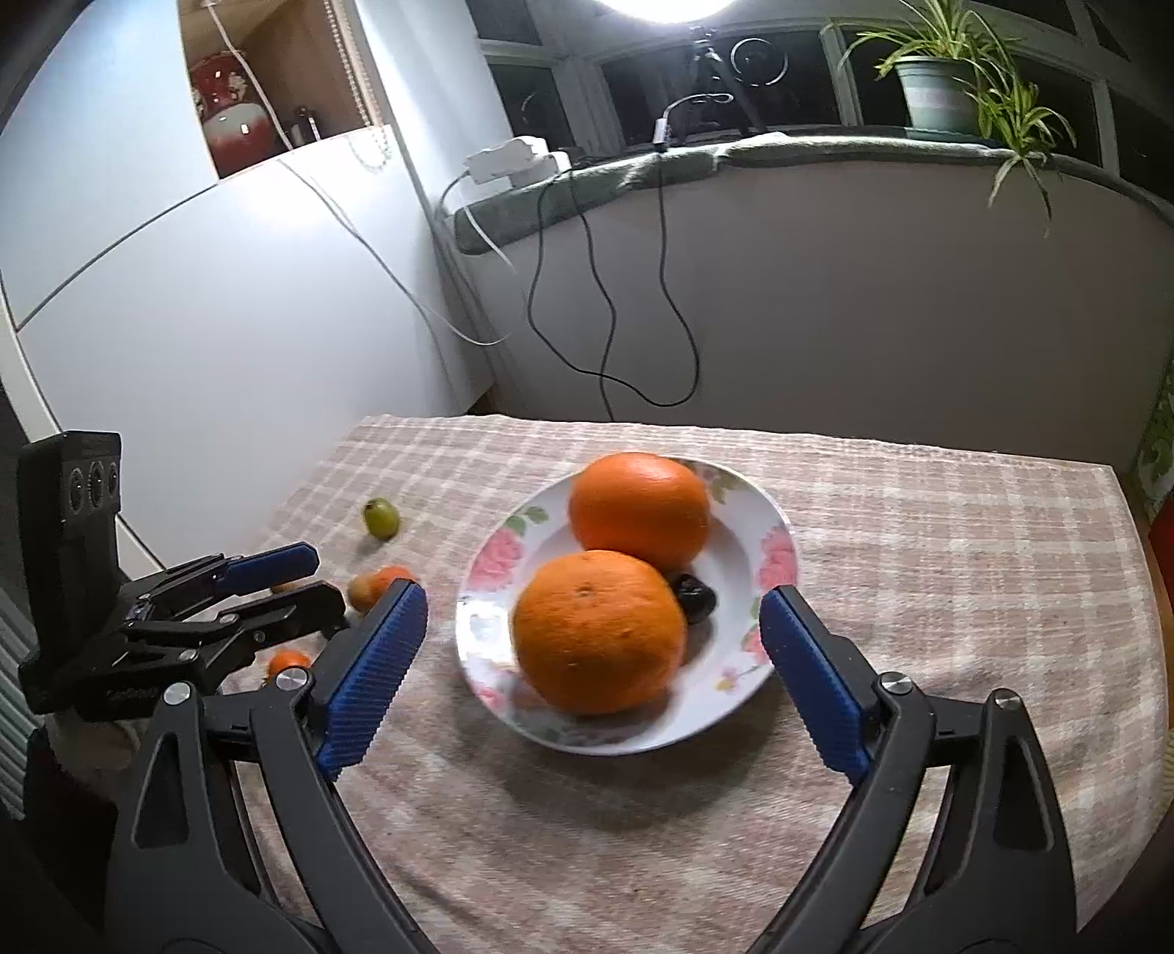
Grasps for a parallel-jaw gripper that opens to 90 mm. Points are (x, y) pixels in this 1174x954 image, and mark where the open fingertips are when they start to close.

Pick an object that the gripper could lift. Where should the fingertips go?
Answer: [[357, 538], [412, 508]]

